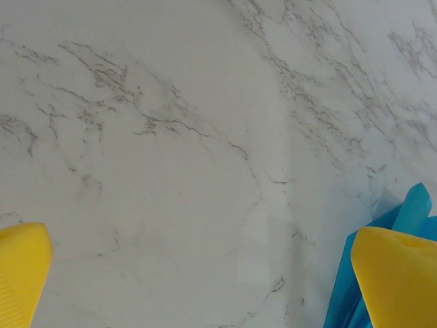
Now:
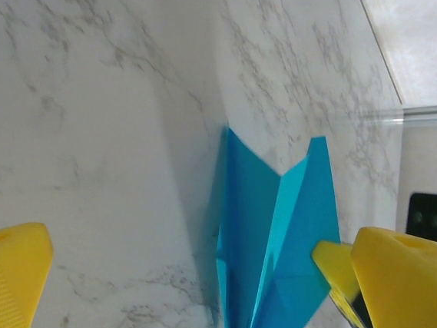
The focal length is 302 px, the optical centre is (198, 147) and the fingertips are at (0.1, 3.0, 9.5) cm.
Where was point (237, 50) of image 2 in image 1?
[286, 87]
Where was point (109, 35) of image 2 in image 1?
[140, 107]
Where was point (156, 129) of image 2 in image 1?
[195, 186]
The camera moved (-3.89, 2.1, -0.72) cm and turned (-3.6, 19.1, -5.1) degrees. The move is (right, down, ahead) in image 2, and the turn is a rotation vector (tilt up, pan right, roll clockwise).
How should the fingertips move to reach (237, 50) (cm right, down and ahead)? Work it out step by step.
In image 1: (286, 87)
Lens distortion: small
Corrected for the turn = (286, 87) rotated by (3.6, -19.1, 5.1) degrees = (189, 73)
Parallax in x = 189 - 237 = -48 px
Pixels from centre = 189 - 198 = -9 px
Depth = (focal length × move right - pixels from centre × move ahead) / parallax = (302 × (-3.89) - (-9) × (-0.72)) / (-48) = (-1174.78 - 6.48) / (-48) = -1181.26 / (-48) = 24.6 cm
Right of the camera = (x - centre x) × depth / focal length = (237 - 198) × 24.6 / 302 = 3.2 cm
Down from the camera = (y - centre y) × depth / focal length = (50 - 147) × 24.6 / 302 = -7.9 cm
From the fingertips = (right, down, depth) - fingertips = (3.2, -7.9, 24.6) - (0.1, 3.0, 9.5) = (3.1, -10.9, 15.1) cm
Would closing now pinch that exact spot? no
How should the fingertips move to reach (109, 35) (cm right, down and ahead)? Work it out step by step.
In image 1: (140, 107)
Lens distortion: small
Corrected for the turn = (140, 107) rotated by (3.6, -19.1, 5.1) degrees = (28, 70)
Parallax in x = 28 - 109 = -81 px
Pixels from centre = 28 - 198 = -170 px
Depth = (focal length × move right - pixels from centre × move ahead) / parallax = (302 × (-3.89) - (-170) × (-0.72)) / (-81) = (-1174.78 - 122.4) / (-81) = -1297.18 / (-81) = 16.0 cm
Right of the camera = (x - centre x) × depth / focal length = (109 - 198) × 16.0 / 302 = -4.7 cm
Down from the camera = (y - centre y) × depth / focal length = (35 - 147) × 16.0 / 302 = -5.9 cm
From the fingertips = (right, down, depth) - fingertips = (-4.7, -5.9, 16.0) - (0.1, 3.0, 9.5) = (-4.8, -8.9, 6.5) cm
Would closing now pinch that exact spot? no
